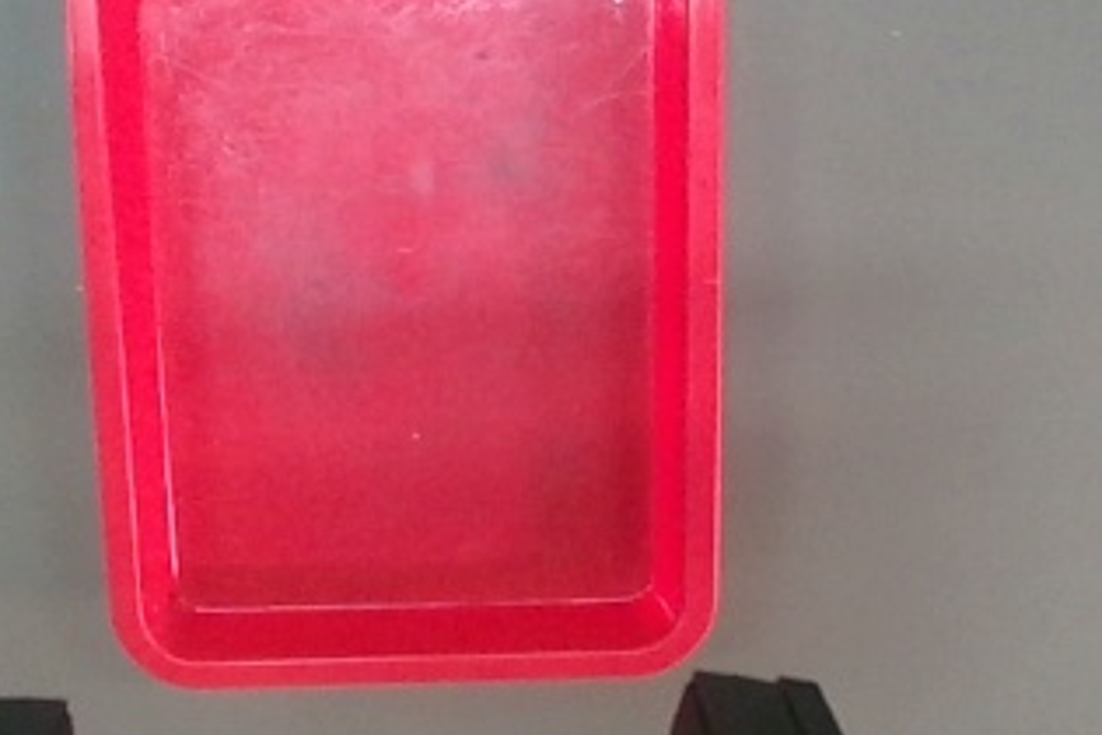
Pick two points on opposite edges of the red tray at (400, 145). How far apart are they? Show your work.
True size ≈ 26.3 cm
Edges: (87, 299), (717, 285)
Size in the image = √((717 − 87)² + (299 − 285)²) = 630 px
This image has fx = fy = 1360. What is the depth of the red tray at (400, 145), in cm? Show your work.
Depth = focal length × true size / size in the image = 1360 × 26.3 / 630 = 56.8 cm
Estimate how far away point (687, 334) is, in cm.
56.9
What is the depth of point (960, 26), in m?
0.572
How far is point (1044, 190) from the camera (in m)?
0.585
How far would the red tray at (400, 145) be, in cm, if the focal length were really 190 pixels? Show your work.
Depth = focal length × true size / size in the image = 190 × 26.3 / 630 = 7.9 cm
